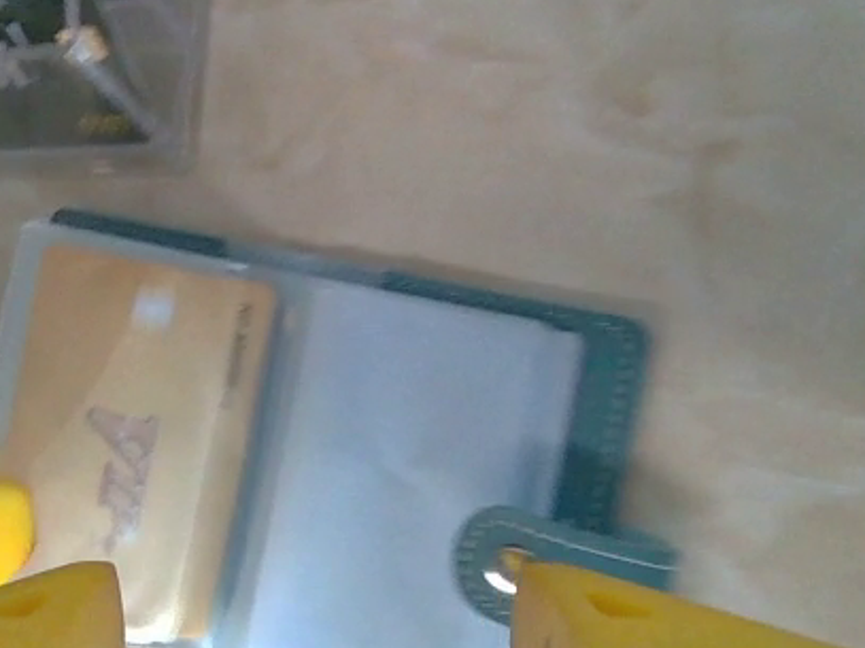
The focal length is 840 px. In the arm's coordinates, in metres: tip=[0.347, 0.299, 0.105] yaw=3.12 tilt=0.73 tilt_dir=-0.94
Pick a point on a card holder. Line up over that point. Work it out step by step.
Card holder: pixel (426, 402)
Going straight down, the gripper lands at: (498, 516)
Offset right in the picture ≈ -0.017 m
Offset up in the picture ≈ 0.021 m
Picture right, in the arm's axes = (cos(yaw), sin(yaw)) = (cos(3.12), sin(3.12)) = (-1.000, 0.022)
Picture up, in the arm's axes = (-sin(yaw), cos(yaw)) = (-0.022, -1.000)
Move = offset right · picture right + offset up · picture up = -0.017 · (-1.000, 0.022) + 0.021 · (-0.022, -1.000) = (0.017, -0.021) m
New position = tip + move = (0.347, 0.299) + (0.017, -0.021) = (0.364, 0.278) m
Distance to move = √(0.017² + (-0.021)²) = 0.027 m
Already lined up (within 0.02 m)? 0.027 ≥ 0.02, so no
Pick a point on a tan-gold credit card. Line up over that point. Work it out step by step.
Tan-gold credit card: pixel (141, 353)
Going straight down, the gripper lands at: (498, 516)
Offset right in the picture ≈ -0.082 m
Offset up in the picture ≈ 0.031 m
Picture right, in the arm's axes = (cos(yaw), sin(yaw)) = (cos(3.12), sin(3.12)) = (-1.000, 0.022)
Picture up, in the arm's axes = (-sin(yaw), cos(yaw)) = (-0.022, -1.000)
Move = offset right · picture right + offset up · picture up = -0.082 · (-1.000, 0.022) + 0.031 · (-0.022, -1.000) = (0.081, -0.033) m
New position = tip + move = (0.347, 0.299) + (0.081, -0.033) = (0.428, 0.266) m
Distance to move = √(0.081² + (-0.033)²) = 0.087 m
Already lined up (within 0.02 m)? 0.087 ≥ 0.02, so no
